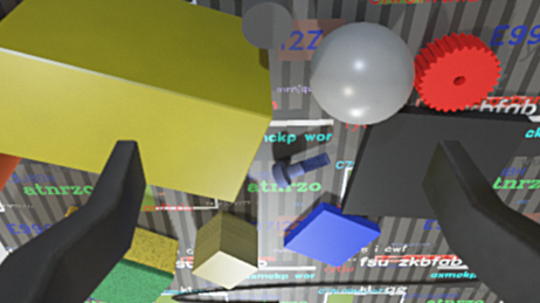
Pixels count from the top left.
Operator question: is the bolt on the right of the gripper? Yes or no?
Answer:
Yes.
Sighting down the gripper, is the box at pixel (126, 83) within 31 mm of that line? Yes or no?
Answer:
No.
Determine if the end effector, advanced 62 mm along its pointing direction, would still be short of the tile at pixel (410, 150). Yes or no?
Answer:
Yes.
